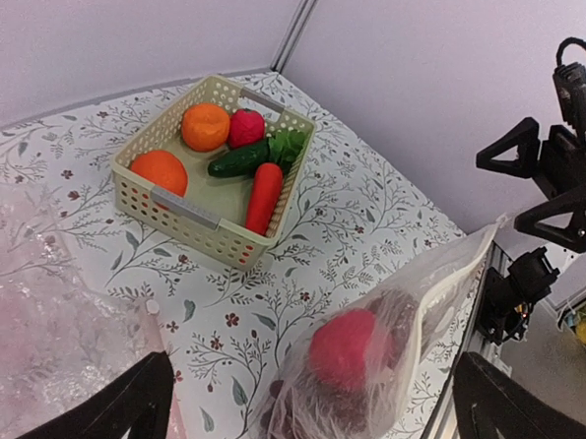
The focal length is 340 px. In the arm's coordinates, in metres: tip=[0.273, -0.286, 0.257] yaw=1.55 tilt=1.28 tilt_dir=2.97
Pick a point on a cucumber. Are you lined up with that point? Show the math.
Cucumber: pixel (241, 160)
Going straight down, the gripper lands at: (194, 435)
Offset right in the image ~ -0.012 m, ignoring height (the point only appears right of the landing spot because of the viewpoint)
Offset up in the image ~ 0.360 m
Image right, in the arm's axes = (cos(yaw), sin(yaw)) = (cos(1.55), sin(1.55)) = (0.021, 1.000)
Image up, in the arm's axes = (-sin(yaw), cos(yaw)) = (-1.000, 0.021)
Move = offset right * image right + offset up * image up = -0.012 * (0.021, 1.000) + 0.360 * (-1.000, 0.021) = (-0.360, -0.004) m
Goal = tip + move = (0.273, -0.286) + (-0.360, -0.004) = (-0.087, -0.290) m
Distance to move = sqrt((-0.360)**2 + (-0.004)**2) = 0.360 m
Lined up (within 0.02 m)? 0.360 >= 0.02, so no
